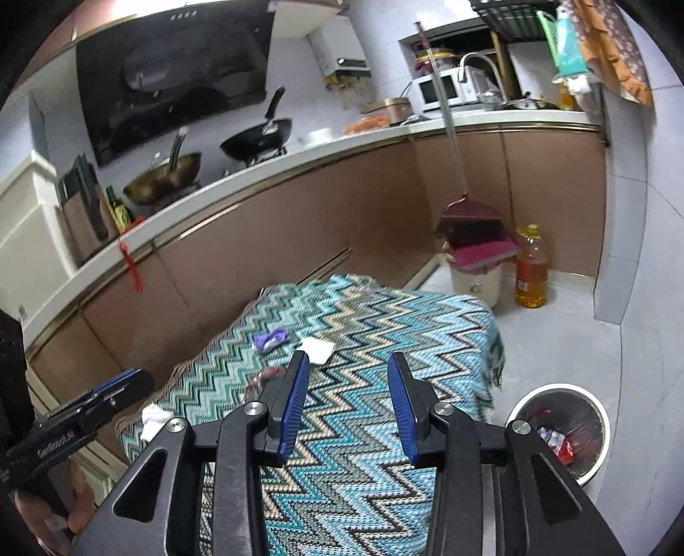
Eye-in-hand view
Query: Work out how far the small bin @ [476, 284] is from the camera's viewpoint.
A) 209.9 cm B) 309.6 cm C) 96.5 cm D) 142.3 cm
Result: C
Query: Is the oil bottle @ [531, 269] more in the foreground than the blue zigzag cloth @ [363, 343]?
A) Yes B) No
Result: B
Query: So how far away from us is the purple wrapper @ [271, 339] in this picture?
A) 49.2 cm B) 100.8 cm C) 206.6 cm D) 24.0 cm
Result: A
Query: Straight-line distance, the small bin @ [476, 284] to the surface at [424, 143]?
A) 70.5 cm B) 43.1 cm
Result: A
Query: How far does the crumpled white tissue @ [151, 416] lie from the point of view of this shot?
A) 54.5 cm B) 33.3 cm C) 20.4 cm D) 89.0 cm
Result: B
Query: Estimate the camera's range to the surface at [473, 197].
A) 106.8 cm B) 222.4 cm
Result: A
